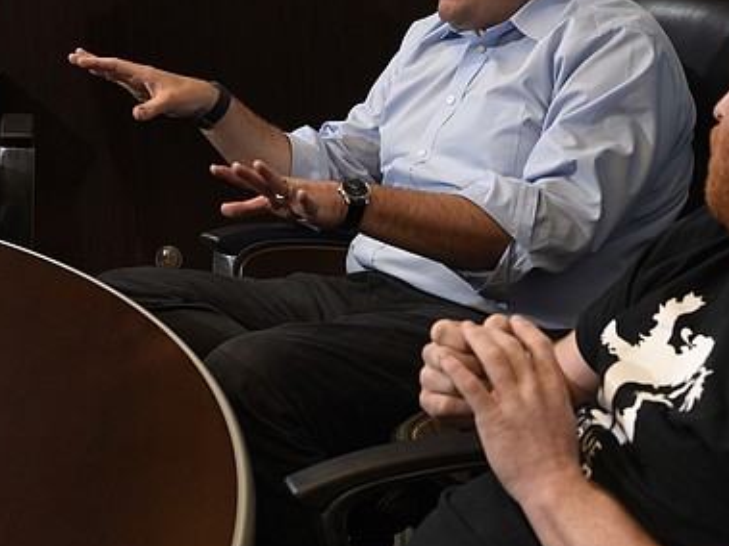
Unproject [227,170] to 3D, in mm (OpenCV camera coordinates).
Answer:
(-172, -129, 1813)

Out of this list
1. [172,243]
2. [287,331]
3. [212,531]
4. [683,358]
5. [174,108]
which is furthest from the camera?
[172,243]

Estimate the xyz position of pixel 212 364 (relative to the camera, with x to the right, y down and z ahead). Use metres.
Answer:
(-0.19, 0.12, 1.86)

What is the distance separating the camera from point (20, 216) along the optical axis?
2.47 metres

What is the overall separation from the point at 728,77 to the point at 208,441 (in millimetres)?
1078

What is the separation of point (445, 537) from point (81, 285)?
1.64 ft

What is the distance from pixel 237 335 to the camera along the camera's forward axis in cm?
205

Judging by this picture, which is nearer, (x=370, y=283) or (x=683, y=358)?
(x=683, y=358)

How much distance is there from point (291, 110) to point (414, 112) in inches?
48.0

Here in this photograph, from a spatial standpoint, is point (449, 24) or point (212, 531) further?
point (449, 24)

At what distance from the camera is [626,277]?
146 centimetres

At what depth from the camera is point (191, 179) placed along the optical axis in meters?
3.56

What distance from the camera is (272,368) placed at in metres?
1.83

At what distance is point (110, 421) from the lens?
1.22 m

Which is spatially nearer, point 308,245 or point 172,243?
point 308,245

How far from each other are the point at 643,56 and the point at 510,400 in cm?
92

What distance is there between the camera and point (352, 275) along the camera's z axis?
7.53 ft

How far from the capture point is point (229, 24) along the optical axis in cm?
345

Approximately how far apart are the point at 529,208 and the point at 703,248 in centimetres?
58

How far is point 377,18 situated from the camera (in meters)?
3.50

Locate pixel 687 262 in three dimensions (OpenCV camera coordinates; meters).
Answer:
(0.31, -0.01, 1.40)

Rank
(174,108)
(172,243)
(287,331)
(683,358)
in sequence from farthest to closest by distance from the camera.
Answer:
(172,243) → (174,108) → (287,331) → (683,358)

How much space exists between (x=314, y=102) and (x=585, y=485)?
2.44 metres
